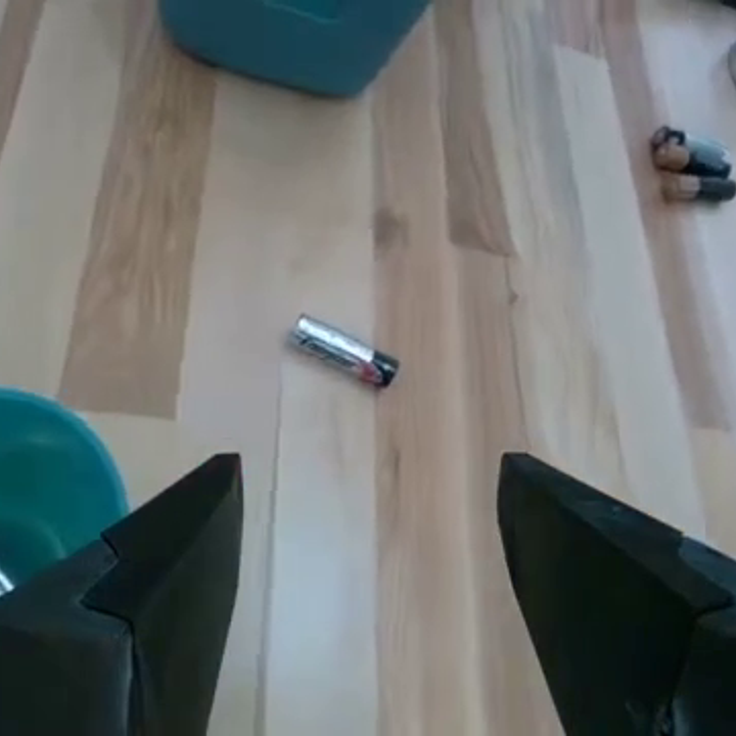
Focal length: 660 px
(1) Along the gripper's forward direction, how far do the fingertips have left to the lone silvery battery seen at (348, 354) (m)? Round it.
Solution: 0.18
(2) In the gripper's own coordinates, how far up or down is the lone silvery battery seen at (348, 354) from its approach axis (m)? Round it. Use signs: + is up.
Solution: -0.04
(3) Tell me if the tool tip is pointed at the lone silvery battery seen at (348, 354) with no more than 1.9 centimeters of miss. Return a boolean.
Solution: False
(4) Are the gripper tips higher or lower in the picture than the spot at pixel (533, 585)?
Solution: Higher
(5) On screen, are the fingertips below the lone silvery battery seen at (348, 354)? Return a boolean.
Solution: True
